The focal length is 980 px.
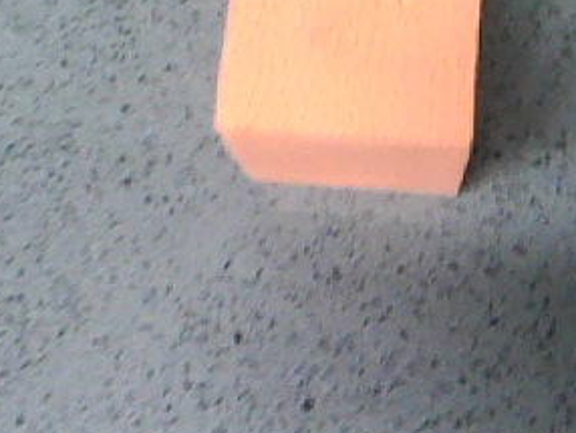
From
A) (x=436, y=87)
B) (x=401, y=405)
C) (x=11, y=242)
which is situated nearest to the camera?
(x=436, y=87)

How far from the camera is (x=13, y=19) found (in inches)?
11.73

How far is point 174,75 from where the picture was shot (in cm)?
28.9

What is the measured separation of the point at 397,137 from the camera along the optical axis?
20.8cm

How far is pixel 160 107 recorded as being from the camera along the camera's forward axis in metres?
0.29

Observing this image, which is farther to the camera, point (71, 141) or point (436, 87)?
point (71, 141)

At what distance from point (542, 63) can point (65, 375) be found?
160mm

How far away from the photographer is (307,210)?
0.909 feet

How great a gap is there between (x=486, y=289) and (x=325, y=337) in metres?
0.05

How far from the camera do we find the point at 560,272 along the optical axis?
26.6 centimetres

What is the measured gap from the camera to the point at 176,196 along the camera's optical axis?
0.28 metres

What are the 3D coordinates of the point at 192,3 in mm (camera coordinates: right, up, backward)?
(-28, 63, -292)

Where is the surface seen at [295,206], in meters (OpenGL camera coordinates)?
(0.002, 0.003, -0.278)

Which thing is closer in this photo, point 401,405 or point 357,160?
point 357,160

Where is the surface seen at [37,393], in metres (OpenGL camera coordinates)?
(-0.070, -0.050, -0.276)

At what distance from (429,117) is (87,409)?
131 mm

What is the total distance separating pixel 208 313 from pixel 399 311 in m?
0.05

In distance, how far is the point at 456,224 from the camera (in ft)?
0.89

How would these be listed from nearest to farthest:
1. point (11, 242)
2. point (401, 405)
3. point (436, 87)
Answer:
1. point (436, 87)
2. point (401, 405)
3. point (11, 242)

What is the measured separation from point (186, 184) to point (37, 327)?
0.193 feet

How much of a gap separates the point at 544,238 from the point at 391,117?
81 mm

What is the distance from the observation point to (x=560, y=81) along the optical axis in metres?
0.28
